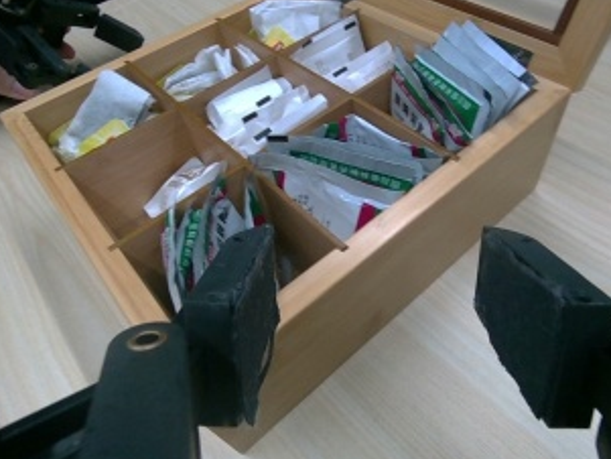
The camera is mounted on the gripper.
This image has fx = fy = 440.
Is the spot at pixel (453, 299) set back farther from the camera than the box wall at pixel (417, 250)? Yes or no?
yes

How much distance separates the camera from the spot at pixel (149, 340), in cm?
around 6.9 centimeters

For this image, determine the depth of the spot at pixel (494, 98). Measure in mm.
around 194 millimeters

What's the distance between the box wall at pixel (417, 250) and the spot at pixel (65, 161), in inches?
around 7.9 inches

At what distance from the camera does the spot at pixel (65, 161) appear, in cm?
around 25.7 centimeters

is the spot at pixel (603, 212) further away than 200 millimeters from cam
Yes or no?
yes

